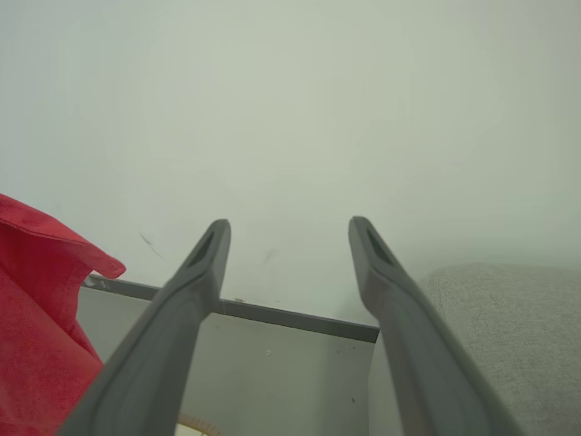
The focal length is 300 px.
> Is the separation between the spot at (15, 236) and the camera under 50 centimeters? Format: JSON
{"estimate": true}
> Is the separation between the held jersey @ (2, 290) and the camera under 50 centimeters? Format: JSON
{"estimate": true}
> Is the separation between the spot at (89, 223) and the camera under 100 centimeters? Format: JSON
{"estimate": true}
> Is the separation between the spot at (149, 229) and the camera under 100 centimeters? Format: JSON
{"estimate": true}
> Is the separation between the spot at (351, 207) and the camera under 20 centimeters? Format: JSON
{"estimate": false}
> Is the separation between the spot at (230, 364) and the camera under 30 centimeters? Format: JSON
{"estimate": false}
